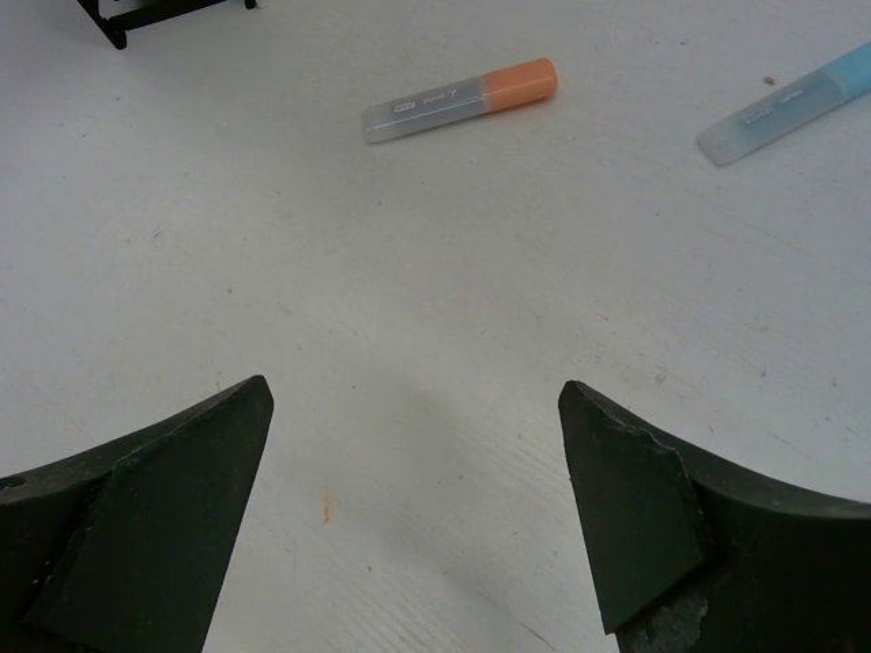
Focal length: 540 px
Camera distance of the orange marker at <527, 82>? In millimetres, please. 311
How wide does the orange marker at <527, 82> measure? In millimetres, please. 22
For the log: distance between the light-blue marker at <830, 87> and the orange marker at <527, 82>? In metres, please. 0.163
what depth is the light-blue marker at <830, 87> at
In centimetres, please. 28.6
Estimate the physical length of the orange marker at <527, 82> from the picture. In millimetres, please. 117
